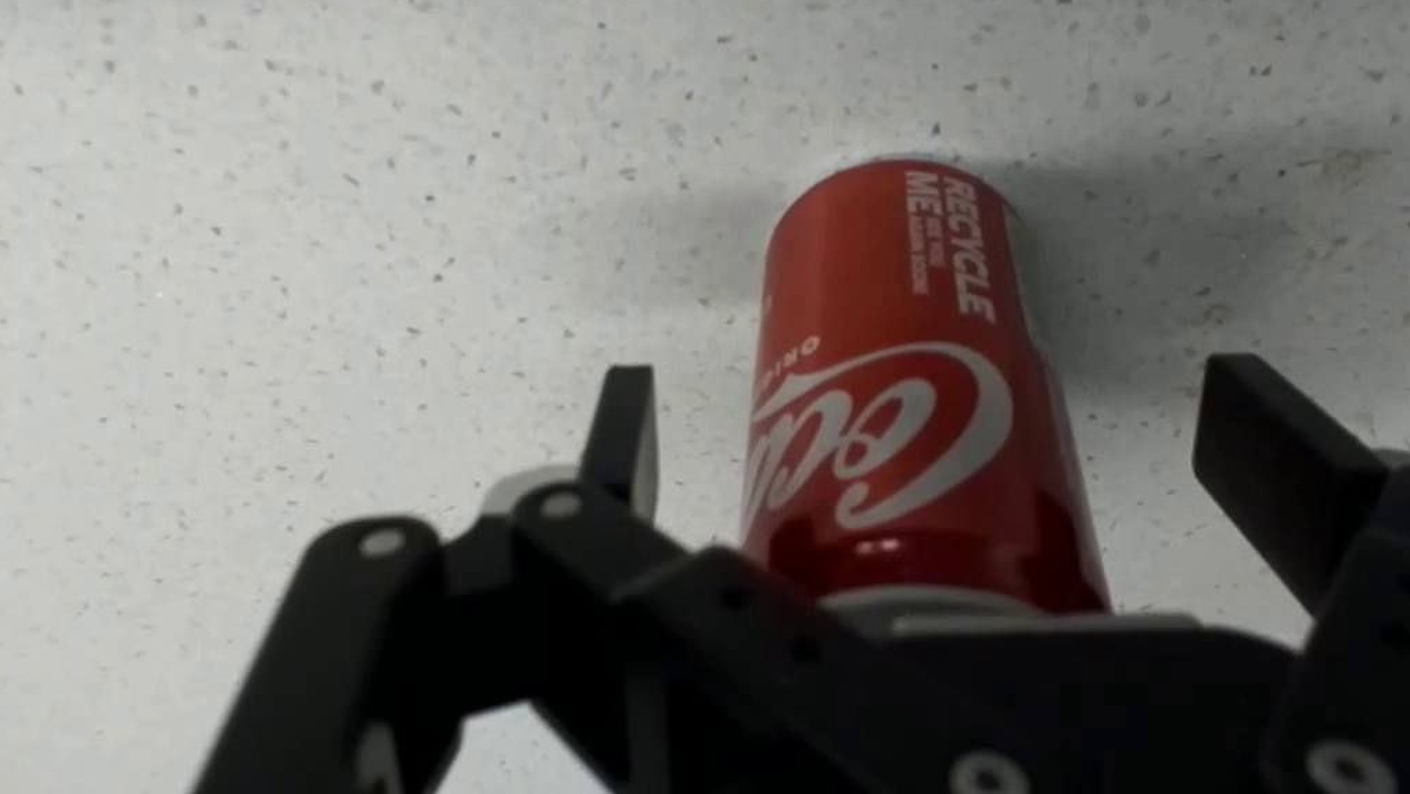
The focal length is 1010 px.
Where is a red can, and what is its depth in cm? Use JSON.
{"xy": [914, 512], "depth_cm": 14.0}
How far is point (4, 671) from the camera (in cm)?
38.2
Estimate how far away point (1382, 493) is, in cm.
11.0
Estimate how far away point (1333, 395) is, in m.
0.24
